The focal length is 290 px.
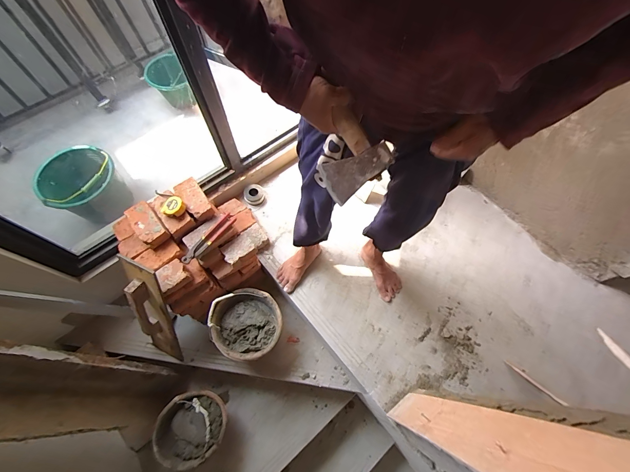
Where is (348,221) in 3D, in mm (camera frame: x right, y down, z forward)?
(139, -59, 1229)

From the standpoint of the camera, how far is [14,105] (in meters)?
1.420

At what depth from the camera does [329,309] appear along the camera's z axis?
1101 millimetres

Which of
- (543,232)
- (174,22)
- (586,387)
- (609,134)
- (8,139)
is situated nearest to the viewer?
(174,22)

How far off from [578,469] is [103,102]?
2.138 meters

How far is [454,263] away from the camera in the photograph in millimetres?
1184

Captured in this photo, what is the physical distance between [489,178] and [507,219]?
203mm

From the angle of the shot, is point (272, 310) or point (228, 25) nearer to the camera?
point (228, 25)

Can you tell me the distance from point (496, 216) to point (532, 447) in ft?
3.625

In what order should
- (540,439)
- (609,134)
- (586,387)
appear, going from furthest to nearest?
(586,387) → (609,134) → (540,439)

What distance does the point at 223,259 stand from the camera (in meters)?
1.032

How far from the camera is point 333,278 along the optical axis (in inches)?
45.50

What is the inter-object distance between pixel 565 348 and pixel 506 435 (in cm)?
90.3

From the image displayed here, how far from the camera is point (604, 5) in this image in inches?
7.33

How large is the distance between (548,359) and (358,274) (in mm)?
712

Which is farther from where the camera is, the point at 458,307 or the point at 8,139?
the point at 8,139

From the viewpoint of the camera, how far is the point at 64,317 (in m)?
1.079

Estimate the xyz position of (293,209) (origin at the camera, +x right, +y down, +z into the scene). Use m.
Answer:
(-0.092, -0.117, 1.278)

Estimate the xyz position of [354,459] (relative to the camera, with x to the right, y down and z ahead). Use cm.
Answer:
(17.3, 99.4, 131.0)

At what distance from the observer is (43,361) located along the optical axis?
2.307ft

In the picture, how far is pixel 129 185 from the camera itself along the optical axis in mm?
1388

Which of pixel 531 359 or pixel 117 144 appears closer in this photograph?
pixel 531 359

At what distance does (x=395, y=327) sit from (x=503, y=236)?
0.615 m
